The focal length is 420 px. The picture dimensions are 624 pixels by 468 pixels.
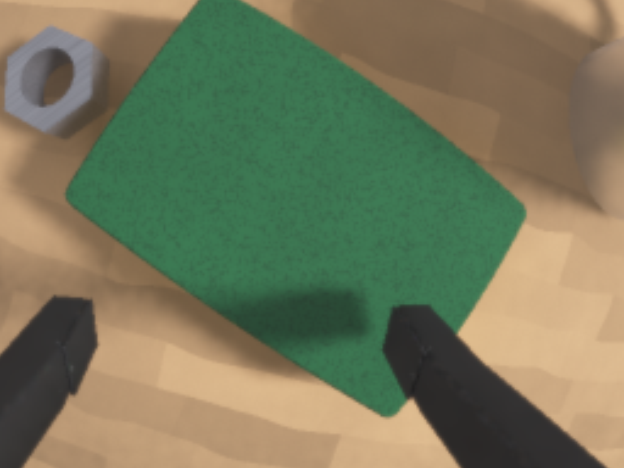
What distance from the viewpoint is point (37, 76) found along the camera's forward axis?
0.115 m

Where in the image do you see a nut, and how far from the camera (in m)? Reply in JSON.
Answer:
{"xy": [42, 67], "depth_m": 0.114}

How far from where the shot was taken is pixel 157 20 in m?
0.126

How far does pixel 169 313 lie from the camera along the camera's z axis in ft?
0.436

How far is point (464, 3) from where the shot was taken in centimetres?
14.1

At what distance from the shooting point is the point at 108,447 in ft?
0.436

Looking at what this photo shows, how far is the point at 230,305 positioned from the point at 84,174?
52 mm

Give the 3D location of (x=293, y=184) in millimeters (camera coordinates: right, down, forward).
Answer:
(-5, -13, 107)

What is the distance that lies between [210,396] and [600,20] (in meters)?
0.231

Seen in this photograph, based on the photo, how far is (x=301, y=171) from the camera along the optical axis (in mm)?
107

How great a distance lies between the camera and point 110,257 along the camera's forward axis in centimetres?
12.9

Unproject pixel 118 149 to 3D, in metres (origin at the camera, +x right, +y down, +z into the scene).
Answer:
(-0.050, -0.022, 0.100)

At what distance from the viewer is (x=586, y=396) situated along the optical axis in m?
0.160

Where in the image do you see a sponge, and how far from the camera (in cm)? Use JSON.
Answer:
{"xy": [293, 196], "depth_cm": 10.7}
